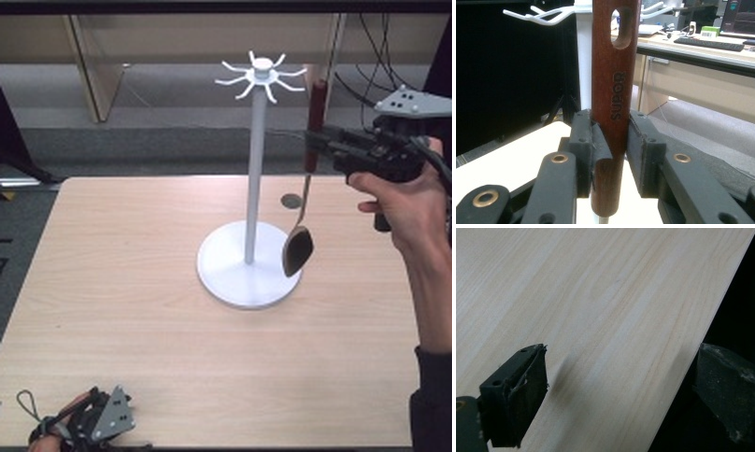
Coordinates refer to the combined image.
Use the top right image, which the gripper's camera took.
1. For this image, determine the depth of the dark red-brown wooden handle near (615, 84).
3.4 in
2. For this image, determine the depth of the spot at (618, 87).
3.4 in
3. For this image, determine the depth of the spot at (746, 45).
62.4 in
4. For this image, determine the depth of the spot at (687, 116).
82.5 in
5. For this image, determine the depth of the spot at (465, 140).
41.6 in
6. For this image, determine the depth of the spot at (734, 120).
82.2 in
